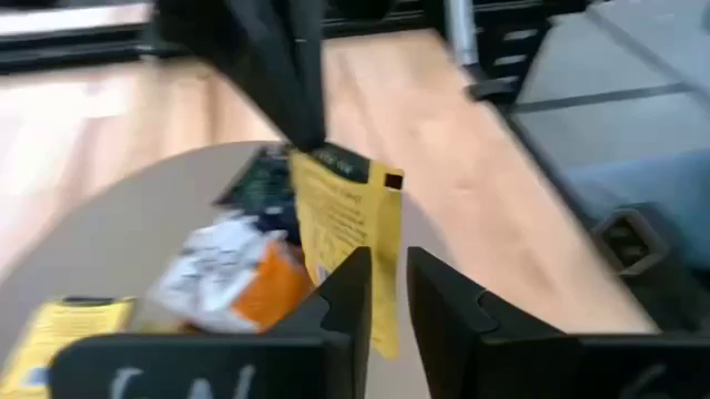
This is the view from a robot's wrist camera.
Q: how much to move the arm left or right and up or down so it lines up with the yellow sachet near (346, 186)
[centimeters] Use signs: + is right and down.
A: -1, -2
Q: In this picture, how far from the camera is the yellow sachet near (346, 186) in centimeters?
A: 12
